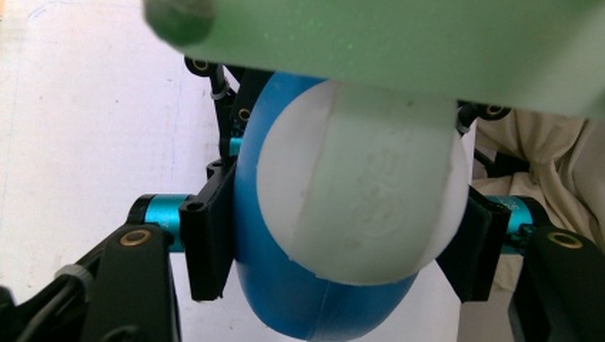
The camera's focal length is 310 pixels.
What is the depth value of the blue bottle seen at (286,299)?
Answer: ~8.5 centimeters.
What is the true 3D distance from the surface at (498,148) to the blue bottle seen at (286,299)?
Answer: ~52.2 centimeters.
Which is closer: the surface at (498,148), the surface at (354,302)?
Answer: The surface at (354,302).
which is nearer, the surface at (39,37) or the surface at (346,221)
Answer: The surface at (346,221).
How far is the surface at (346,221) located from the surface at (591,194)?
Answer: ~48.3 centimeters.
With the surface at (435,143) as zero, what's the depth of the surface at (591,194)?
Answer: ~33.0 centimeters.
